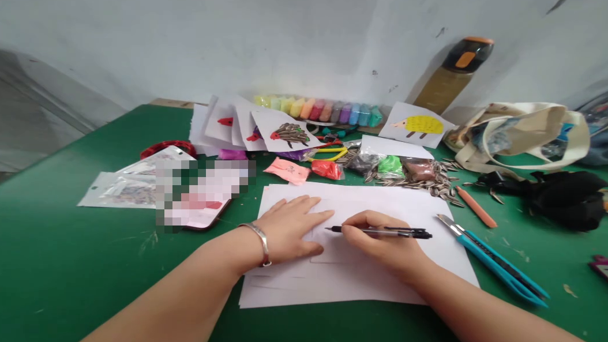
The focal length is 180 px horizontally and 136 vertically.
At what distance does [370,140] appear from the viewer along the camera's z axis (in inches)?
16.70

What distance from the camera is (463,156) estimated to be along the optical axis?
1.203ft

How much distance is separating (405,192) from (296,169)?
217mm

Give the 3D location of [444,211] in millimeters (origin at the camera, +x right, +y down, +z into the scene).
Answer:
(250, 94, 285)

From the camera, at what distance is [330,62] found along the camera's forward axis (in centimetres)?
42.0

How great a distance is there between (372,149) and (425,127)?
0.167 metres

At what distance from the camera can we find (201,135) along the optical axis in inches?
12.65

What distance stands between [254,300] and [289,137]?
0.333 m

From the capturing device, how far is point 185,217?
0.891ft

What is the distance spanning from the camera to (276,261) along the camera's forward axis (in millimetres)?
174

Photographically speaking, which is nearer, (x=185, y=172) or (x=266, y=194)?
(x=266, y=194)

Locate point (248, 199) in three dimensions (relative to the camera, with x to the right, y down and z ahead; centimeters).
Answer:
(-9.2, 6.5, 30.7)

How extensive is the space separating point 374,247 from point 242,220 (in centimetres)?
19.3

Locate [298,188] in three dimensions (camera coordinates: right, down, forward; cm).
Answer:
(-0.8, 4.3, 32.1)

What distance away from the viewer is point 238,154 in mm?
368

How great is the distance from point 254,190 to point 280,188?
0.044 m

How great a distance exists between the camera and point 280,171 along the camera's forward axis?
0.345 m

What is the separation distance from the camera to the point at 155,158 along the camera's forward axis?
361 mm

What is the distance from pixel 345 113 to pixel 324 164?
8.12 inches
